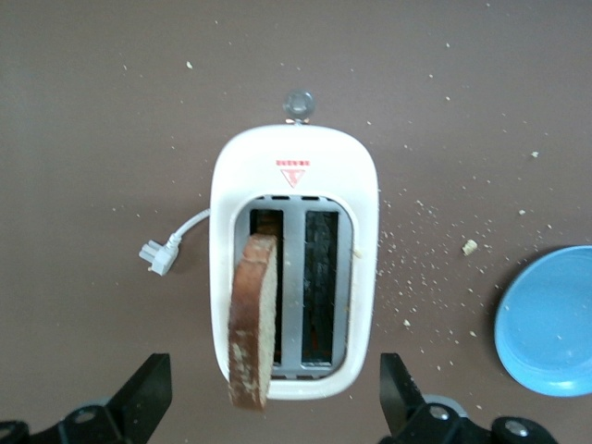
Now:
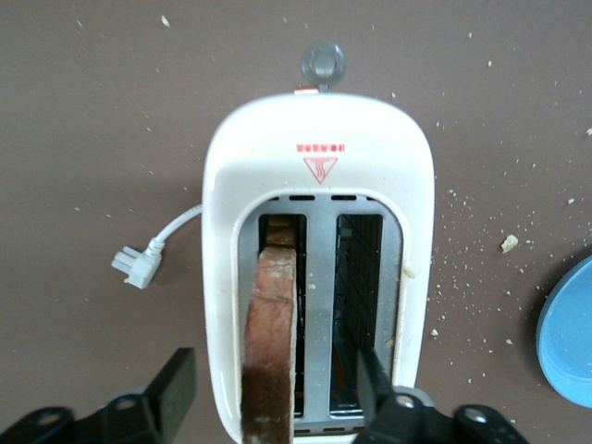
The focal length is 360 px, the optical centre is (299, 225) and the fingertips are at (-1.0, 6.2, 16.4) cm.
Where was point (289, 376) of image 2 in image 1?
[259, 305]
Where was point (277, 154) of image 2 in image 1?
[263, 167]
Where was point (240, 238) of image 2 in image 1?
[235, 226]
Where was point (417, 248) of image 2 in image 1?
[364, 236]
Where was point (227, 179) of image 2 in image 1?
[227, 183]
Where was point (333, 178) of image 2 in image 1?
[302, 184]
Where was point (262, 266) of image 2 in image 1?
[249, 243]
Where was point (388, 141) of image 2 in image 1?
[340, 158]
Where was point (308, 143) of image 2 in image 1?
[284, 159]
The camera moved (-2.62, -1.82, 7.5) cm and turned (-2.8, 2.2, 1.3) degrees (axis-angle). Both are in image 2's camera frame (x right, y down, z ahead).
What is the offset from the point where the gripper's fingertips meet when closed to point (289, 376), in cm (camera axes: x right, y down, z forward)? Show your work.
Same point in image 1: (259, 305)
Lens distortion: small
With the camera's turn undone = (259, 305) rotated by (2.8, -2.2, -1.3) degrees = (247, 288)
Parallax in y = 288 - 376 = -88 px
Pixels from centre = 288 - 225 = 63 px
Depth = (focal length · move down - pixels from centre · move ahead) / parallax = (360 · (-1.82) - 63 · 7.5) / (-88) = (-655.2 - 472.5) / (-88) = -1127.7 / (-88) = 12.8 cm
Right of the camera = (x - centre x) · depth / focal length = (289 - 299) · 12.8 / 360 = -0.4 cm
Down from the camera = (y - centre y) · depth / focal length = (376 - 225) · 12.8 / 360 = 5.4 cm
From the fingertips = (right, down, depth) - fingertips = (-0.4, 5.4, 12.8) - (-1.0, 6.2, 16.4) = (0.6, -0.8, -3.6) cm
Between the fingers? maybe
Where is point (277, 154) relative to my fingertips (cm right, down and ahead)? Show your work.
Same point in image 1: (263, 167)
Lens distortion: small
With the camera's turn undone = (263, 167) rotated by (2.8, -2.2, -1.3) degrees = (247, 149)
Parallax in x = 247 - 277 = -30 px
Pixels from centre = 247 - 299 = -52 px
Depth = (focal length · move right - pixels from centre · move ahead) / parallax = (360 · (-2.62) - (-52) · 7.5) / (-30) = (-943.2 - (-390)) / (-30) = -553.2 / (-30) = 18.4 cm
Right of the camera = (x - centre x) · depth / focal length = (277 - 299) · 18.4 / 360 = -1.1 cm
Down from the camera = (y - centre y) · depth / focal length = (154 - 225) · 18.4 / 360 = -3.6 cm
From the fingertips = (right, down, depth) - fingertips = (-1.1, -3.6, 18.4) - (-1.0, 6.2, 16.4) = (-0.1, -9.8, 2.0) cm
Between the fingers? no
